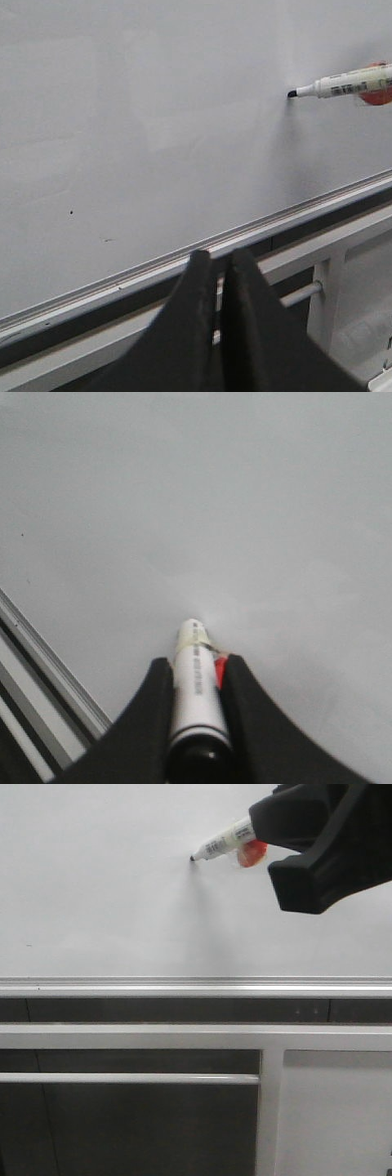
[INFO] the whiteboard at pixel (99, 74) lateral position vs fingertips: left by 64 mm
